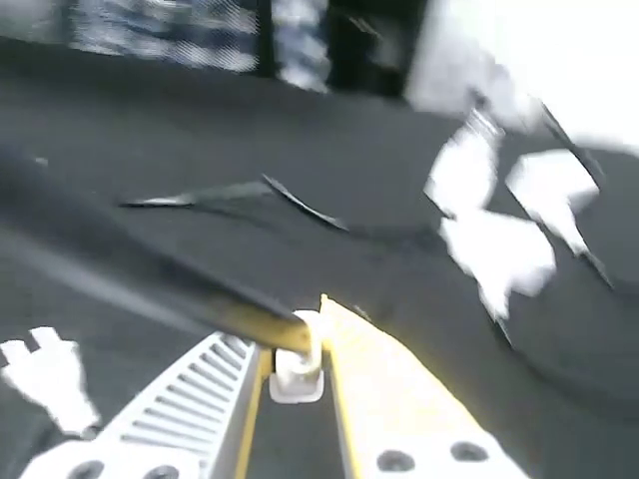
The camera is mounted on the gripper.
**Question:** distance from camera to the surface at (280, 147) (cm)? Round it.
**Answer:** 35 cm

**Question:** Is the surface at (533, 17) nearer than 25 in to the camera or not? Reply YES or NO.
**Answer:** NO

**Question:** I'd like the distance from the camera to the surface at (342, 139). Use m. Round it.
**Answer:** 0.37 m

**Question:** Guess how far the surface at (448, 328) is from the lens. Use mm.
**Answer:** 258 mm

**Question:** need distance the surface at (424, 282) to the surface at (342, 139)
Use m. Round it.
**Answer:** 0.15 m

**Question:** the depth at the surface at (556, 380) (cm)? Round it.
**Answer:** 25 cm

